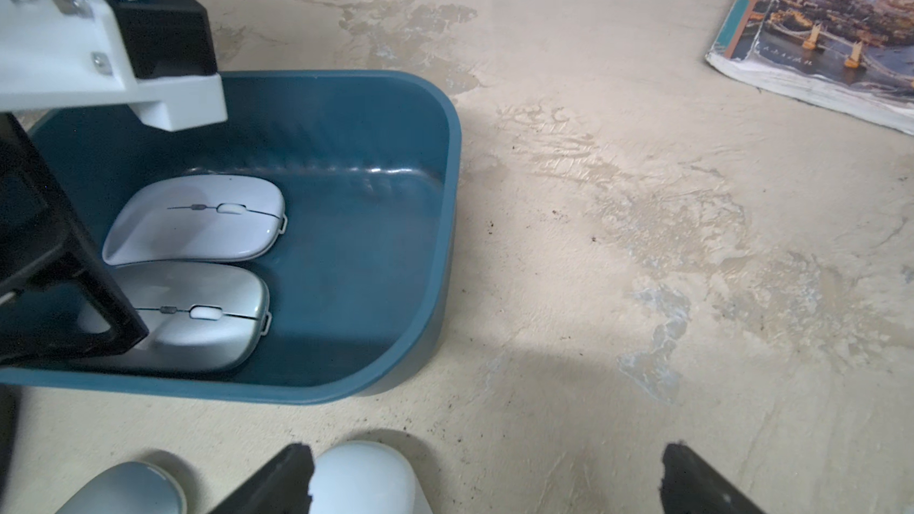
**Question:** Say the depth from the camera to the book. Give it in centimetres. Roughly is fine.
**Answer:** I'd estimate 27cm.

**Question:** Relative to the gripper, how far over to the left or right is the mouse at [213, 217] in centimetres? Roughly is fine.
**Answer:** Roughly 18cm left for the mouse at [213, 217].

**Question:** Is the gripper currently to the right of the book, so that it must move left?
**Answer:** No

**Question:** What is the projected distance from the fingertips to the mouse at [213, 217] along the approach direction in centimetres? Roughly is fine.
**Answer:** About 15cm along the axis.

